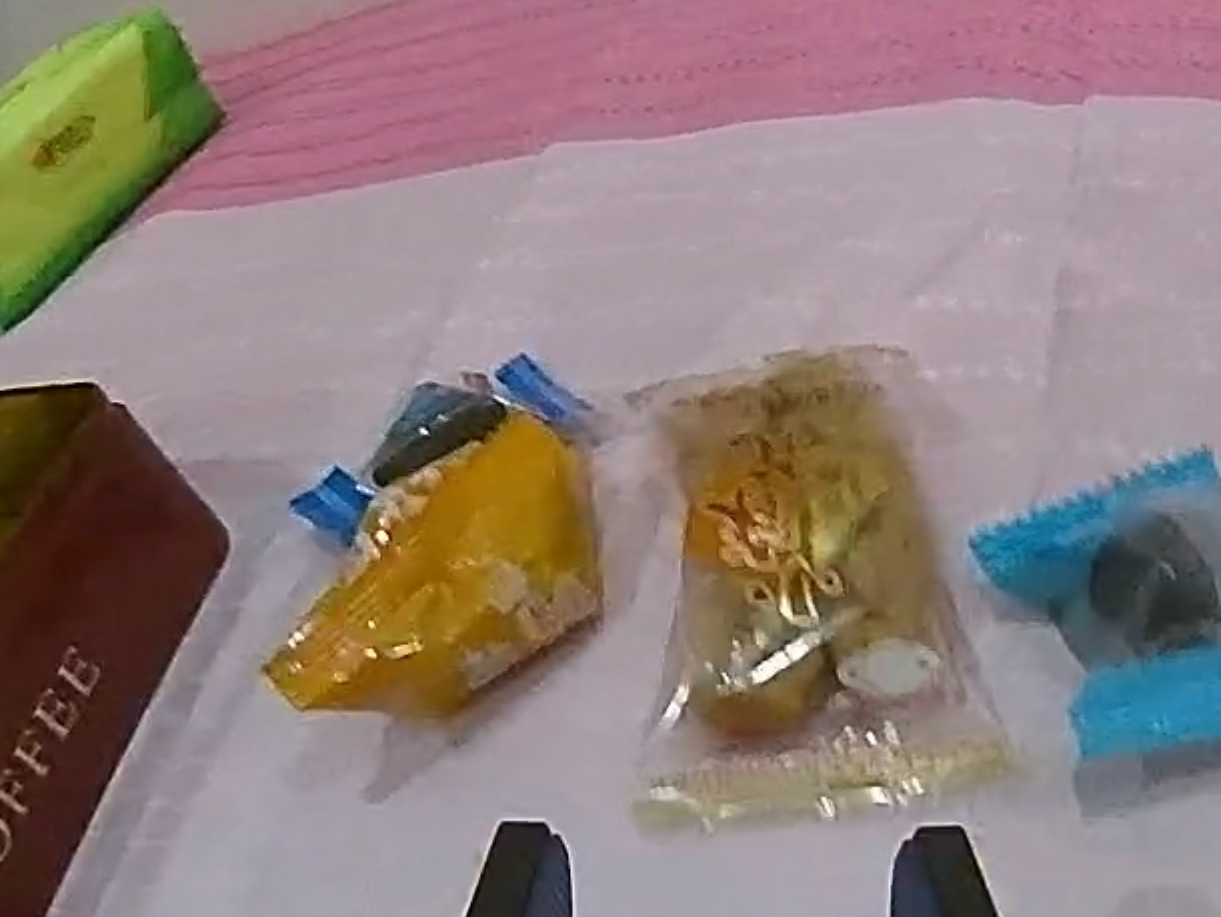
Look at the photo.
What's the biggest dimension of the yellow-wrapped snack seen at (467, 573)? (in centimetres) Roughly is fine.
6 cm.

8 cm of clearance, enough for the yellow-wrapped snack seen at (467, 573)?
Yep.

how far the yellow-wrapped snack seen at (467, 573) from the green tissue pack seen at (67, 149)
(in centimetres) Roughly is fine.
34 cm.

